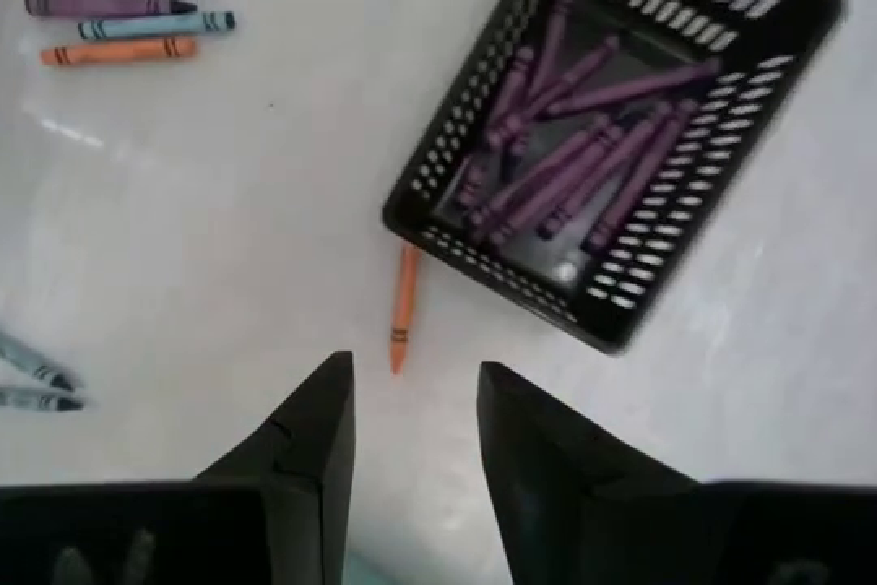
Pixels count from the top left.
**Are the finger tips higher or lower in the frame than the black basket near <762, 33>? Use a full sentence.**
In the frame, the finger tips appear lower than the black basket near <762, 33>.

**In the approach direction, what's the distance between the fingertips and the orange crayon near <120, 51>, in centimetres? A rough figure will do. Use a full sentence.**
Moving straight along its axis, the tool tip reaches the level of the orange crayon near <120, 51> after 20 centimetres.

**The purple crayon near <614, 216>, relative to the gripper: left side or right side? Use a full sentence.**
For alignment with the purple crayon near <614, 216>, the direction of travel is right.

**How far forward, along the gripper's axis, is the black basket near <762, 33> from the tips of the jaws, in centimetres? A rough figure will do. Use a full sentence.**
Along where the gripper points, the separation between its tips and the black basket near <762, 33> is 14 centimetres.

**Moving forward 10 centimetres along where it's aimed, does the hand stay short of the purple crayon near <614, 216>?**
yes

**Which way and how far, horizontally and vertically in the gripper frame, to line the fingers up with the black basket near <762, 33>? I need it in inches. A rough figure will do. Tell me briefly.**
Move 6 inches right and 3 inches up.

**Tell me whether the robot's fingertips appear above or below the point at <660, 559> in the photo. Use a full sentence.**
In the photo, the robot's fingertips are above the point at <660, 559>.

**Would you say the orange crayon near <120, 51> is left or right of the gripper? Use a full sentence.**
To reach the orange crayon near <120, 51>, the hand has to go left.

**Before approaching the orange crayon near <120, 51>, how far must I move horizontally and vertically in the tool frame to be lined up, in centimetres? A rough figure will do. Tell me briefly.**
Go 14 centimetres left and 8 centimetres up.

